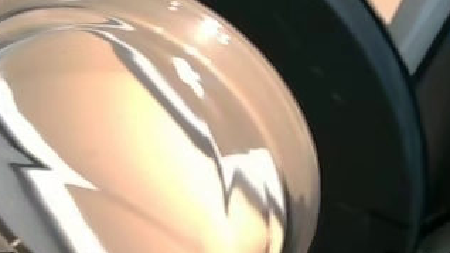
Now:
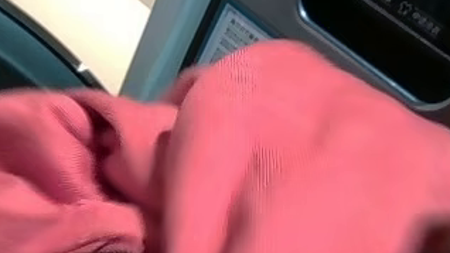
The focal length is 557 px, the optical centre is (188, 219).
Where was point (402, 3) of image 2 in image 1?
out of view
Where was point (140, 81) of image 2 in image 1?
[414, 13]
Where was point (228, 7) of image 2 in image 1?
out of view
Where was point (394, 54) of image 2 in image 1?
out of view
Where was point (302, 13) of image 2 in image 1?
out of view
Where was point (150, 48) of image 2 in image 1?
out of view
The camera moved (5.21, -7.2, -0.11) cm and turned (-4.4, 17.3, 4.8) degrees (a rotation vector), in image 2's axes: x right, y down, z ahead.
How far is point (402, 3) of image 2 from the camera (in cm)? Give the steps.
Match in image 1: out of view, so can't triangulate
Depth ≈ 26.6 cm
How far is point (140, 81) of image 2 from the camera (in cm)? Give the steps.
Match in image 1: (414, 13)
Lens distortion: small
With the camera's turn undone = (414, 13) rotated by (4.4, -17.3, -4.8) degrees = (220, -32)
Shift in y = -32 − 81 = -113 px
Pixels from centre = -32 − 219 = -251 px
Depth = (focal length × move down − pixels from centre × move ahead) / shift = (557 × (-7.2) − (-251) × (-0.11)) / (-113) = (-4010.4 − 27.61) / (-113) = -4038.01 / (-113) = 35.7 cm
